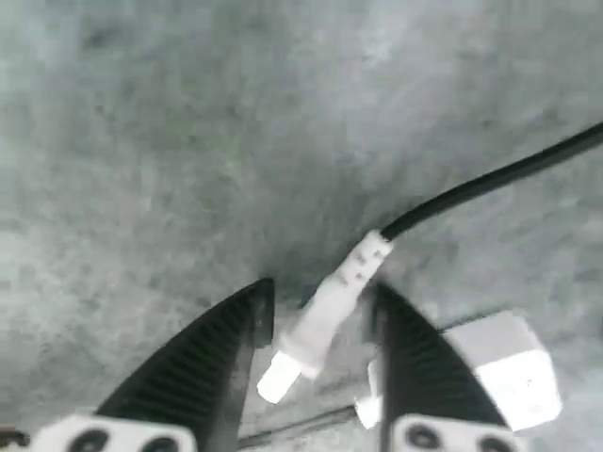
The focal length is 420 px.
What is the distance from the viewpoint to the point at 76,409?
152mm

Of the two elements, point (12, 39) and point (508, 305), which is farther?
point (508, 305)

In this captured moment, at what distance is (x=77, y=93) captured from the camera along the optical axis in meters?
0.090

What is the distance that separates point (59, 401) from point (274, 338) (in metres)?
0.083

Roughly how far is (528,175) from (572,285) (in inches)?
1.66

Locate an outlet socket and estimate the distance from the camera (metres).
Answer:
[492, 362], 0.116 metres

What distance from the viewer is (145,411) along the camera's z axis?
0.261 ft

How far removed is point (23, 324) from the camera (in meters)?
0.128

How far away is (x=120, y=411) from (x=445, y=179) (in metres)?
0.085

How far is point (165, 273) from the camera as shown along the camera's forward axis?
118mm

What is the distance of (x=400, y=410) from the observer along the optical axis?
8.1 centimetres

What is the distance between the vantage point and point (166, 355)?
93 mm

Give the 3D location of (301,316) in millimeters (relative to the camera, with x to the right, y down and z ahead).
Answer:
(-2, 24, 111)

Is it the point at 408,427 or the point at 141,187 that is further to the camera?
the point at 141,187

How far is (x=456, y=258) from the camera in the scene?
11.6 cm

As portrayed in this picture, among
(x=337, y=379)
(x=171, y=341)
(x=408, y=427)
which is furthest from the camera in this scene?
(x=337, y=379)

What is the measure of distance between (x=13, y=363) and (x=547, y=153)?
6.60 inches

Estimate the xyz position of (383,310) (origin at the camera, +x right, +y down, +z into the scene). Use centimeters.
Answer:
(1.9, 2.2, 11.1)
